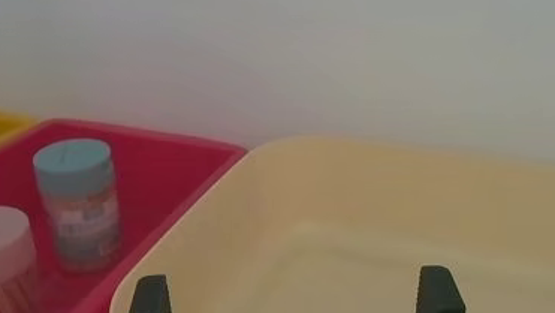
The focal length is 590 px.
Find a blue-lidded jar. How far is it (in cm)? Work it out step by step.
Position in the image: (74, 169)
Edge pixels: (68, 139), (94, 269)
Size in the image = √((94 - 68)² + (269 - 139)²) = 133 px
Physical size ≈ 8.8 cm
Depth = focal length × physical size / size in the image = 590 × 8.8 / 133 = 39.0 cm
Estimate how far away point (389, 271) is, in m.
0.402
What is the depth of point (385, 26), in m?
0.393
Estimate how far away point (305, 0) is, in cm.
40.5
